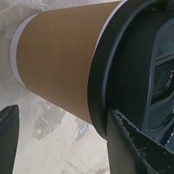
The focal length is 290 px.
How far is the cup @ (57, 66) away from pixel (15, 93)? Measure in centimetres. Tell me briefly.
Around 6.9 centimeters, point to point.
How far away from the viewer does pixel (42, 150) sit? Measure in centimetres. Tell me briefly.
Roughly 25.7 centimeters.
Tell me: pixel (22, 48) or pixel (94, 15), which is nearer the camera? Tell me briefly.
The nearer one is pixel (94, 15).
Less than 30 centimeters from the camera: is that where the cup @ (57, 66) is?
yes
